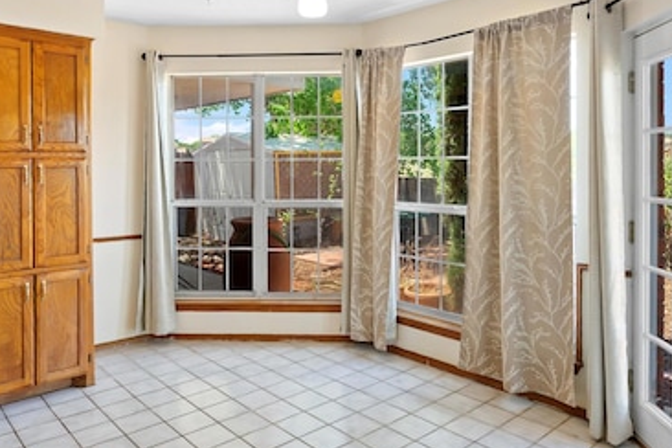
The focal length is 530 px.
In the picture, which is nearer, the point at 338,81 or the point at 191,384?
the point at 191,384

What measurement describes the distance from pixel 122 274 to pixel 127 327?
1.41 feet

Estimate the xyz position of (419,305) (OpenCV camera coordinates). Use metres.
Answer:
(0.63, 0.59, 4.08)

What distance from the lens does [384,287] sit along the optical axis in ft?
13.3

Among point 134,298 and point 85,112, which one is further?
point 134,298

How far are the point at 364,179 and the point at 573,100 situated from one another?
1647 millimetres

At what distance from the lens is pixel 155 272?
4.32 metres

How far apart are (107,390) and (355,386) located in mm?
1583

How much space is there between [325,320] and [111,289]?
1.71 meters

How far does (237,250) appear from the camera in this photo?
454cm

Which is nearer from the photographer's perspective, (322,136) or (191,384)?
(191,384)

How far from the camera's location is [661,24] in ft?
7.75

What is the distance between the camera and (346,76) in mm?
4098

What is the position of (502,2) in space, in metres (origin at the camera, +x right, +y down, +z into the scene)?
(1.05, -1.40, 3.20)

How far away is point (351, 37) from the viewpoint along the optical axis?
4.16m

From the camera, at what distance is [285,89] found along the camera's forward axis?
14.3ft

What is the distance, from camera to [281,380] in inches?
146

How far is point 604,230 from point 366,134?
194 cm

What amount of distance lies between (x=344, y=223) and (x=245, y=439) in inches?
71.8

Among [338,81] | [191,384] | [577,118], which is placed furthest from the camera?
[338,81]

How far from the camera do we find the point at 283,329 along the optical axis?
177 inches

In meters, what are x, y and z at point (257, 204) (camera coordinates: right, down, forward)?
(-0.64, -0.18, 4.46)

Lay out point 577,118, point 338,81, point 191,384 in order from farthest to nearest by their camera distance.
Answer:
1. point 338,81
2. point 191,384
3. point 577,118
